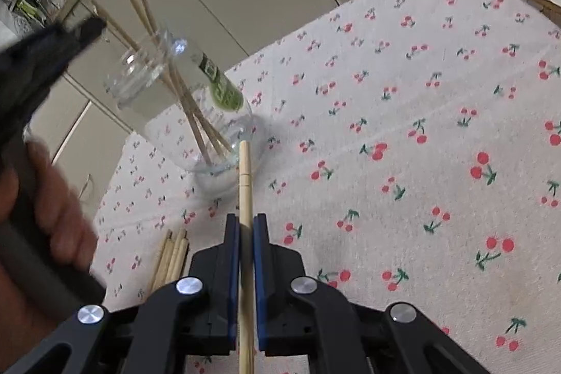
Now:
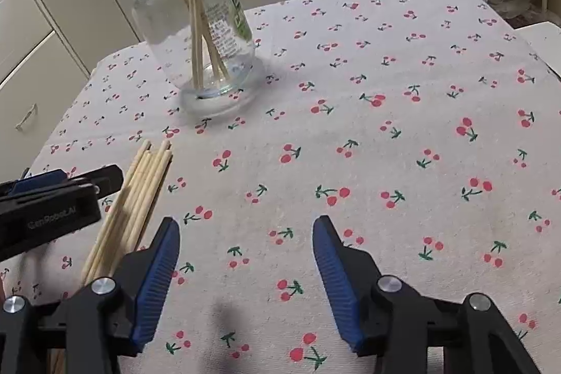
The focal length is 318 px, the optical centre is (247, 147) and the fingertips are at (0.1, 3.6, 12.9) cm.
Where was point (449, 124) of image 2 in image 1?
[461, 166]
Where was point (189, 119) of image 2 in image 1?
[203, 200]
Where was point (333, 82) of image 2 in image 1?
[332, 135]
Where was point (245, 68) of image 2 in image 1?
[248, 131]
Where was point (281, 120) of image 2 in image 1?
[283, 194]
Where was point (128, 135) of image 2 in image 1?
[154, 222]
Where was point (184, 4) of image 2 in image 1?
[166, 88]
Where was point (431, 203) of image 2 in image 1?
[439, 278]
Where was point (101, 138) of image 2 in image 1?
[132, 226]
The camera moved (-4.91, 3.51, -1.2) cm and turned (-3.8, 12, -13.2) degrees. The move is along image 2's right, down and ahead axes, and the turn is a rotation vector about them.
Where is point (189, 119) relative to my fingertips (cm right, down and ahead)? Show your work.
Same point in image 1: (203, 200)
Lens distortion: small
Corrected for the turn = (203, 200) rotated by (3.8, -12, 13.2) degrees = (124, 161)
Parallax in x = 124 - 189 = -65 px
Pixels from centre = 124 - 247 = -123 px
Depth = (focal length * move right - pixels from centre * move ahead) / parallax = (318 * (-4.91) - (-123) * (-1.2)) / (-65) = (-1561.38 - 147.6) / (-65) = -1708.98 / (-65) = 26.3 cm
Right of the camera = (x - centre x) * depth / focal length = (189 - 247) * 26.3 / 318 = -4.8 cm
Down from the camera = (y - centre y) * depth / focal length = (119 - 147) * 26.3 / 318 = -2.3 cm
Offset = (right, down, depth) - fingertips = (-4.8, -2.3, 26.3) - (0.1, 3.6, 12.9) = (-4.9, -5.9, 13.4) cm
Between the fingers? no
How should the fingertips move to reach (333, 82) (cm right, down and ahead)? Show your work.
Same point in image 1: (332, 135)
Lens distortion: small
Corrected for the turn = (332, 135) rotated by (3.8, -12, 13.2) degrees = (267, 126)
Parallax in x = 267 - 333 = -66 px
Pixels from centre = 267 - 247 = 20 px
Depth = (focal length * move right - pixels from centre * move ahead) / parallax = (318 * (-4.91) - 20 * (-1.2)) / (-66) = (-1561.38 - (-24)) / (-66) = -1537.38 / (-66) = 23.3 cm
Right of the camera ≈ 6.6 cm
Down from the camera ≈ -4.9 cm
Offset = (right, down, depth) - fingertips = (6.6, -4.9, 23.3) - (0.1, 3.6, 12.9) = (6.5, -8.5, 10.4) cm
Between the fingers? no
